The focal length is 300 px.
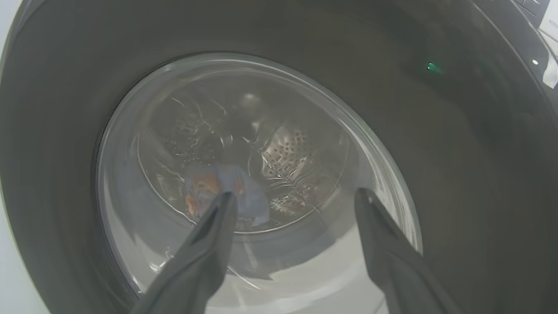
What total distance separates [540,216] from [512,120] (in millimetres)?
53

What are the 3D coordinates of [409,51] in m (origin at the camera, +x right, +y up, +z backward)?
(0.068, 0.055, -0.154)

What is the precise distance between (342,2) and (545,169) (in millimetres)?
134

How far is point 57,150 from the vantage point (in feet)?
0.929

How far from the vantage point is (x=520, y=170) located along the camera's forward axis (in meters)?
0.145

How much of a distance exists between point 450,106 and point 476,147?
27mm

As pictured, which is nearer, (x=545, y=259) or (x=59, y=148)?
(x=545, y=259)

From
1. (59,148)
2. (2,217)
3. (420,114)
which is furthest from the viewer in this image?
(2,217)

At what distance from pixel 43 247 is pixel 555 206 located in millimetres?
430

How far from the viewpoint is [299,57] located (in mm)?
188

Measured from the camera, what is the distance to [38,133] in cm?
27.3

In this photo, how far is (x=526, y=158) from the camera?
0.465 ft

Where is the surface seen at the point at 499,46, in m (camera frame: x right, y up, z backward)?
(0.102, 0.052, -0.133)

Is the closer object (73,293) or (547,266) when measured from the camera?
(547,266)

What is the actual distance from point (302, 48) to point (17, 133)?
0.845 ft

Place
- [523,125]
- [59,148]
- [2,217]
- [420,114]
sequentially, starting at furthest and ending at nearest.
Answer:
[2,217], [59,148], [420,114], [523,125]

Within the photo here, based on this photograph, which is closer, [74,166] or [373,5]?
[373,5]

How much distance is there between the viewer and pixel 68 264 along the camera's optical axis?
1.087 feet

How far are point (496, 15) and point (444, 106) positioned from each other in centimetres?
4.7

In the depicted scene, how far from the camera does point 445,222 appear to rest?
177 millimetres

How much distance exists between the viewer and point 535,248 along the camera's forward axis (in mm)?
149

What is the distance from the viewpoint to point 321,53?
18.0cm

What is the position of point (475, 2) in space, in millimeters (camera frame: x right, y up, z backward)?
(90, 71, -132)
